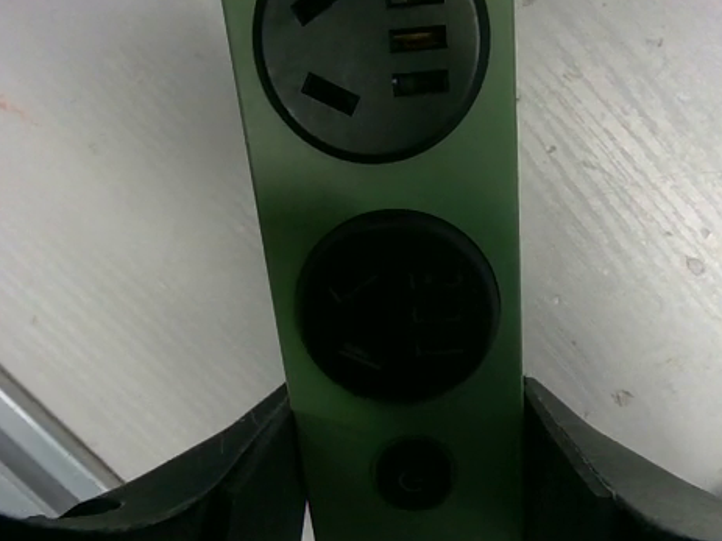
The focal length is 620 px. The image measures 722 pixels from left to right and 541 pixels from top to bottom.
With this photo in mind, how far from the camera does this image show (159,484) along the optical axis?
3.32 inches

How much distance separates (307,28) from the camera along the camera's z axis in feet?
0.330

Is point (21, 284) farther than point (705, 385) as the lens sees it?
Yes

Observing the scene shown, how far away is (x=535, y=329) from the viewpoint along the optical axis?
0.145 meters

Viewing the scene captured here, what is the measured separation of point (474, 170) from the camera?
10.7 centimetres

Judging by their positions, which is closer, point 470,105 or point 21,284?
point 470,105

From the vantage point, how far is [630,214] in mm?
137

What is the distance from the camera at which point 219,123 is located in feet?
0.498

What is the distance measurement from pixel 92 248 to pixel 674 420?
5.97 inches

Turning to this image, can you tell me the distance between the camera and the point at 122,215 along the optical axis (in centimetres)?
15.9

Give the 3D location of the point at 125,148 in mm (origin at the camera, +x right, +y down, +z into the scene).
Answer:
(-57, -29, 157)

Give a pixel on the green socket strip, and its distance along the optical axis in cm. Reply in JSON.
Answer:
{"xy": [392, 170], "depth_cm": 10.7}

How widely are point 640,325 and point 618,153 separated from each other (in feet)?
0.133

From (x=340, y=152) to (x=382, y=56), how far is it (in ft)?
0.054

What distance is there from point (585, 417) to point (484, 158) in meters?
0.076

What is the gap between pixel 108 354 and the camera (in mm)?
165

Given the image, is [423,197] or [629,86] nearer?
[423,197]

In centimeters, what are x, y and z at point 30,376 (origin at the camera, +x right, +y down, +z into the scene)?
(-8.8, 2.9, 17.0)
